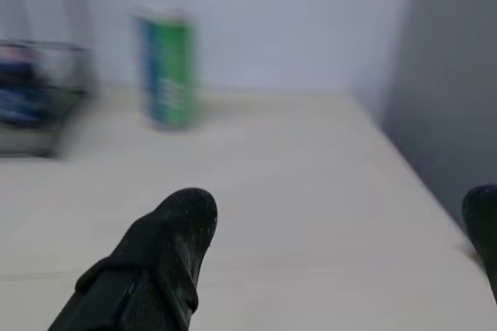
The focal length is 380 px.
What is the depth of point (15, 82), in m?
0.399
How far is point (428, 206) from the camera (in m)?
0.407
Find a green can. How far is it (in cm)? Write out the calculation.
Location: (168, 69)
Edge pixels: (161, 12), (179, 129)
Apparent span = sqrt((179 - 161)^2 + (129 - 12)^2) = 118 px
Actual span: about 13.2 cm
Depth = focal length * actual span / apparent span = 380 * 13.2 / 118 = 42.5 cm
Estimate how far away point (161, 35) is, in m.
0.409
